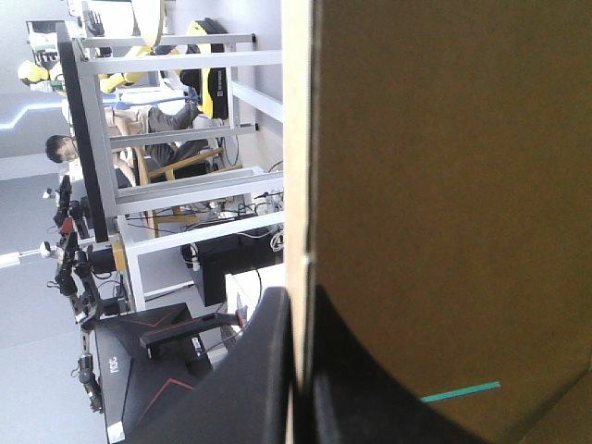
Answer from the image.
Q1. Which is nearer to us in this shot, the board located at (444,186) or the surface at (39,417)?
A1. the board located at (444,186)

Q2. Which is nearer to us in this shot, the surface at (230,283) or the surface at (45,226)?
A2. the surface at (230,283)

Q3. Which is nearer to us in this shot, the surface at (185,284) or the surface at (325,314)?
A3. the surface at (325,314)

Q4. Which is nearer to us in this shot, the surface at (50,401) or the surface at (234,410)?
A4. the surface at (234,410)

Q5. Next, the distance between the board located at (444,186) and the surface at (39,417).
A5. 288 cm

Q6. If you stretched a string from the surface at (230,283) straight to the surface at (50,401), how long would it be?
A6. 137 cm

